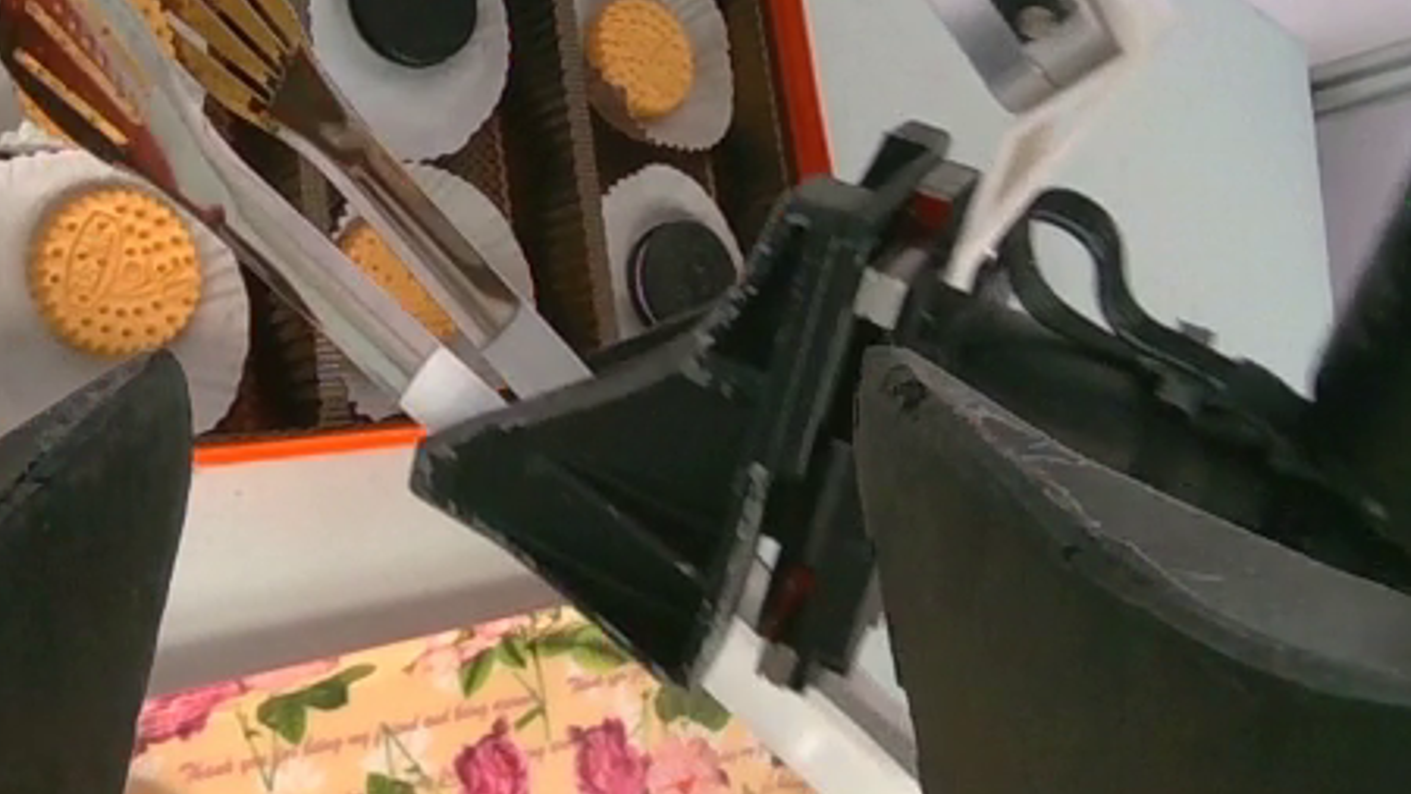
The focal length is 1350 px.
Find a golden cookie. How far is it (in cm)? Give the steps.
Location: (114, 274)
Endpoints: (29, 271), (199, 271)
Apparent span = 199 − 29 = 170 px
True span ≈ 4.7 cm
Distance = focal length × true span / apparent span = 1350 × 4.7 / 170 = 37.3 cm
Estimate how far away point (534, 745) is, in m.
0.438
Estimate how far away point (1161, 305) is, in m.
0.734
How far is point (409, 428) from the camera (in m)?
0.375
